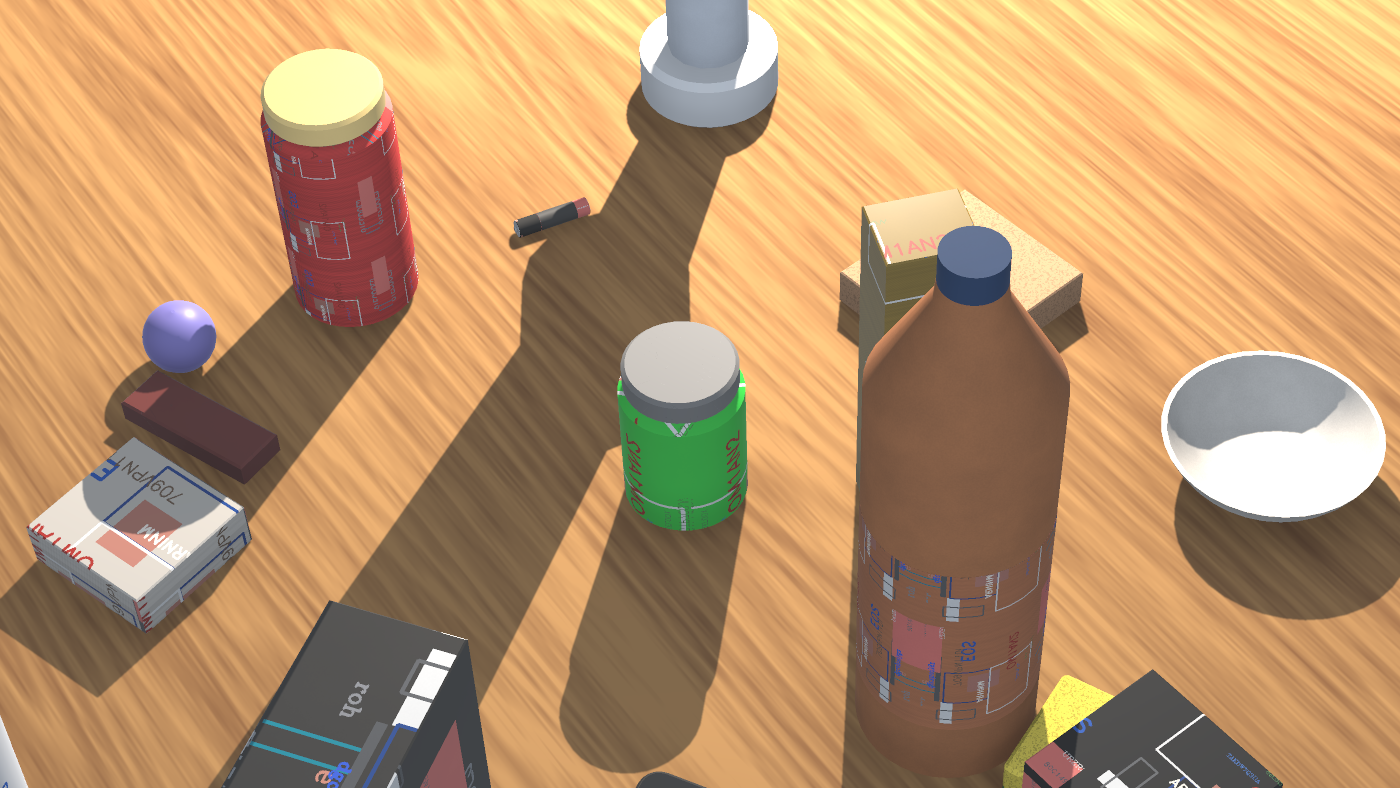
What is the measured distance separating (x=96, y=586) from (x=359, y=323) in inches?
8.67

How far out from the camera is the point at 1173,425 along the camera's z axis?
1385mm

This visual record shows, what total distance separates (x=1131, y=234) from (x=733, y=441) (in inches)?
12.23

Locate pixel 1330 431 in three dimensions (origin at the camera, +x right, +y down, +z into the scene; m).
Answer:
(0.332, 0.020, 1.396)

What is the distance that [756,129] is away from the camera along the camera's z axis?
1.581 meters

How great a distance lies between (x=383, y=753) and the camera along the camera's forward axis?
1084mm

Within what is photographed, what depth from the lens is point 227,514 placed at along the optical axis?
4.454 feet

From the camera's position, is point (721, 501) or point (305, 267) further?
point (305, 267)

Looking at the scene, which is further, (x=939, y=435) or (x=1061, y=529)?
(x=1061, y=529)

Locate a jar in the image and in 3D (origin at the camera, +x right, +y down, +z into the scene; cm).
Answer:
(339,187), at (-19.0, -10.9, 139.6)

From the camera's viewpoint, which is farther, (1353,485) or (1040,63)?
(1040,63)

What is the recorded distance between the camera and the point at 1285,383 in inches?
55.47

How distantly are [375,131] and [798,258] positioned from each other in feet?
0.859

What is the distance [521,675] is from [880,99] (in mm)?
465

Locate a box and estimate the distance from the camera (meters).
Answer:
(139, 534), 1.350 meters

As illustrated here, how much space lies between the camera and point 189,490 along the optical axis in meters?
1.369

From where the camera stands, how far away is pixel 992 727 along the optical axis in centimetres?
124.6

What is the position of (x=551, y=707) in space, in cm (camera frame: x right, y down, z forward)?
(-7.3, 15.4, 130.5)

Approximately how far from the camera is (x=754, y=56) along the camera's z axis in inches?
61.91
